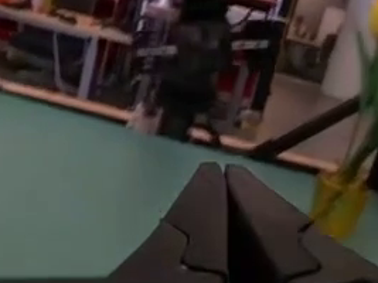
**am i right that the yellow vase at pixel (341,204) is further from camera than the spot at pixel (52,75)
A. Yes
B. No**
B.

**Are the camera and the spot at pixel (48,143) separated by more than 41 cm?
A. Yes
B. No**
A.

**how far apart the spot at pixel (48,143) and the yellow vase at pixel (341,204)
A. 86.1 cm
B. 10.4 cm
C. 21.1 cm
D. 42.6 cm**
D.

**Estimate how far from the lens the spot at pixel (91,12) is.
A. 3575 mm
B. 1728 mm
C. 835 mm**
A.

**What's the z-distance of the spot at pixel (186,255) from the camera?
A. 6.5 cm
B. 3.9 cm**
A.

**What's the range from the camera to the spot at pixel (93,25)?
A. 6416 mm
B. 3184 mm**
B.

